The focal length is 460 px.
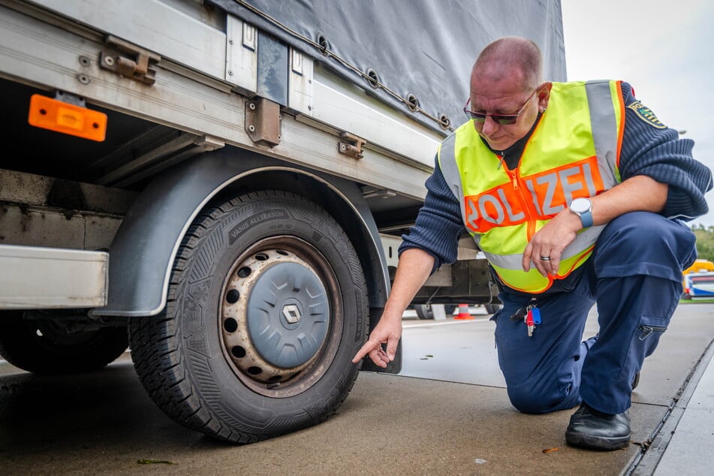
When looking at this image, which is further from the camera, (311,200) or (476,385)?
(476,385)

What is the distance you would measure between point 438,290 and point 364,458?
2302 millimetres

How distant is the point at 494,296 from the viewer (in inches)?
138

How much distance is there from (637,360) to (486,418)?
0.61m

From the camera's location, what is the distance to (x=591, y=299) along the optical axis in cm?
185

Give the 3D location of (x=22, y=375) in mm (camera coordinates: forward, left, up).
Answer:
(3176, 2284, -942)

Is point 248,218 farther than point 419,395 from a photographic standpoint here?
No

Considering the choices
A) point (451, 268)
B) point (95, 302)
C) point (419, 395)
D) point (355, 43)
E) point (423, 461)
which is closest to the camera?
point (95, 302)

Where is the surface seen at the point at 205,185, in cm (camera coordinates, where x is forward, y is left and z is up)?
(141, 46, 16)

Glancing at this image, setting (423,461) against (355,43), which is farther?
(355,43)

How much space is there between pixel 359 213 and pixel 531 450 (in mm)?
1014

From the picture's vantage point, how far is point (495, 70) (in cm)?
147

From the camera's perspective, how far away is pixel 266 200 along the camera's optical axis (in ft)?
5.24

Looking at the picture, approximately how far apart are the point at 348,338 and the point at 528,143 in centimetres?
96

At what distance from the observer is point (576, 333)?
1.90 meters

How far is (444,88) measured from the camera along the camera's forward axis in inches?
92.2

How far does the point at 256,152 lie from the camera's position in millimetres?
1477

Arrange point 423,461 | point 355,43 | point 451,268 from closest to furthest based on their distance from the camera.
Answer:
point 423,461
point 355,43
point 451,268

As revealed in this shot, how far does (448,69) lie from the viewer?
234cm

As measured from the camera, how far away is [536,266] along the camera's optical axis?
4.67ft

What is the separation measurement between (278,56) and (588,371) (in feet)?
4.61

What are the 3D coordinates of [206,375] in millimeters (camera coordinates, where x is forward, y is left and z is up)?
(1371, 443, -407)

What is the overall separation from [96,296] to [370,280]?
1.10 m
